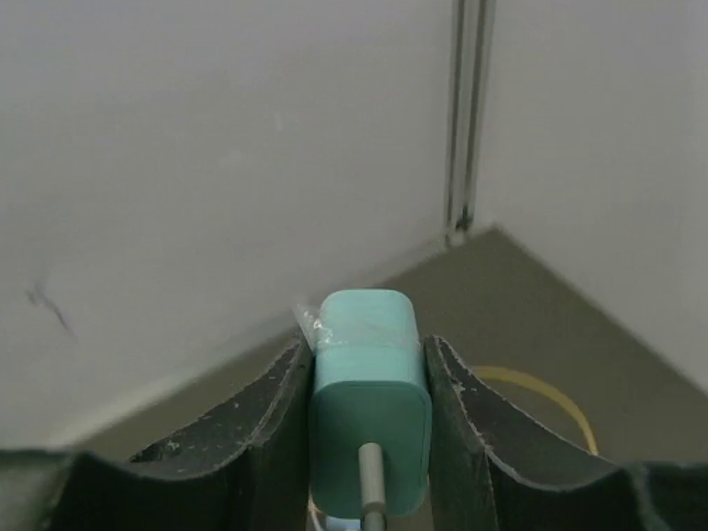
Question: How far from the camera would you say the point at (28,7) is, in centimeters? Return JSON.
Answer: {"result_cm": 37.4}

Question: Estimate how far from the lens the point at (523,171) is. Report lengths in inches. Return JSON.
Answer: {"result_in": 23.9}

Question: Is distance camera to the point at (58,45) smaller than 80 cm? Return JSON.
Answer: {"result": true}

